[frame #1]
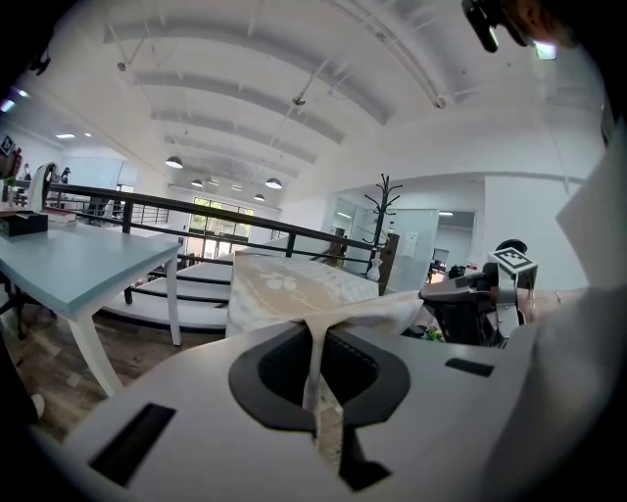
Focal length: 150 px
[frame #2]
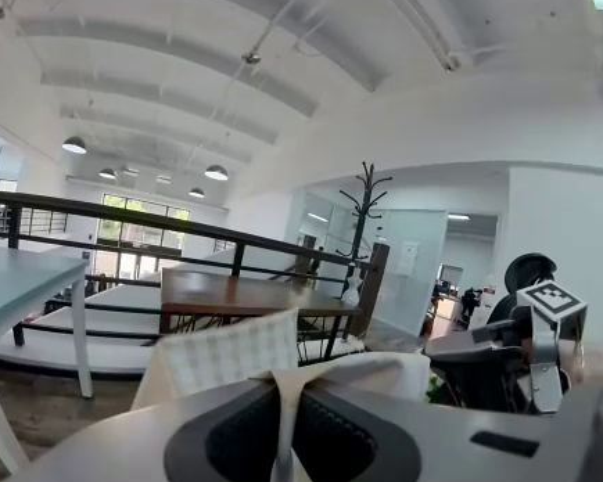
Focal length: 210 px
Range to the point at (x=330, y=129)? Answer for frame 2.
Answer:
about 366 centimeters
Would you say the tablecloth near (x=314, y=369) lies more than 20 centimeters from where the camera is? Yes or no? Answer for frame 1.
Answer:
no
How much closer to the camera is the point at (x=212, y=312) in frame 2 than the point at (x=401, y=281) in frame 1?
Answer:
308 centimeters
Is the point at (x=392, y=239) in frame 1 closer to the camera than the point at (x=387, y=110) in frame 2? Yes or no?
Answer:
yes
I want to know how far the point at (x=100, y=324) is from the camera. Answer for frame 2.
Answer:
about 92 centimeters
